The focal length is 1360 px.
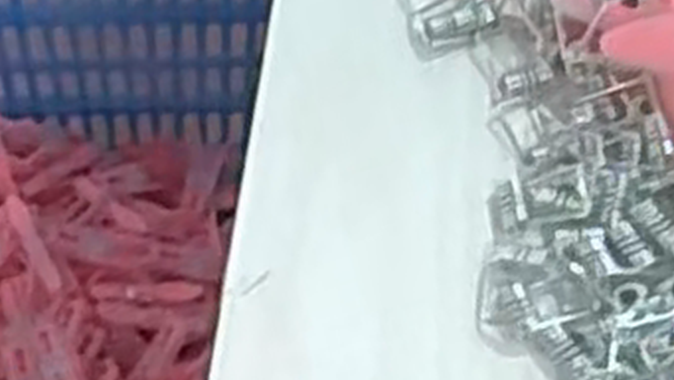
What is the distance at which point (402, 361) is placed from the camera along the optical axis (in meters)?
0.334

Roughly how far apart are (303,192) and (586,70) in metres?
0.083

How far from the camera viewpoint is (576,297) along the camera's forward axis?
0.337m

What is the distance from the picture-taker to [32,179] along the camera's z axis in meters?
1.035

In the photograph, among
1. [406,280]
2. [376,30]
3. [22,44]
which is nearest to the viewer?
[406,280]

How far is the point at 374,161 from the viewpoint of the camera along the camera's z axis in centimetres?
36.2

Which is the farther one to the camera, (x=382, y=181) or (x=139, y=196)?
(x=139, y=196)

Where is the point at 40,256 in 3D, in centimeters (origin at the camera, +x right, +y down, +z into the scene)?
(-21.2, 4.7, 96.3)

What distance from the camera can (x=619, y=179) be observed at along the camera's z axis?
1.152ft

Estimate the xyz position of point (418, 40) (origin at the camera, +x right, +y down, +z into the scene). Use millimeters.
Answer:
(23, -42, 380)

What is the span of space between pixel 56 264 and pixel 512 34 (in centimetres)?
63.9

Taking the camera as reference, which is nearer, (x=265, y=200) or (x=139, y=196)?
(x=265, y=200)

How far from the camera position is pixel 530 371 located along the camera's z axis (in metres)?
0.333

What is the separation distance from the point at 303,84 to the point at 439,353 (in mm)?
86

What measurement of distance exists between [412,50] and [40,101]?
73.8 cm

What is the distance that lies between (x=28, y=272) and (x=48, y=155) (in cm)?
12.9

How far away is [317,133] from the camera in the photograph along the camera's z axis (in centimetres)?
36.4

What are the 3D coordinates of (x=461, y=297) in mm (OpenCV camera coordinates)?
(31, 27, 341)

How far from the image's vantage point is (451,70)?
376 mm

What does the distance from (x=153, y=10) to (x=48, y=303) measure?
224mm

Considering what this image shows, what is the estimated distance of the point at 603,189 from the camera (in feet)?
1.148

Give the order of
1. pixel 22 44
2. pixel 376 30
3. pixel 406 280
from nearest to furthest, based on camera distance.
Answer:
pixel 406 280 → pixel 376 30 → pixel 22 44

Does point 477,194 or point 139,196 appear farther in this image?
point 139,196
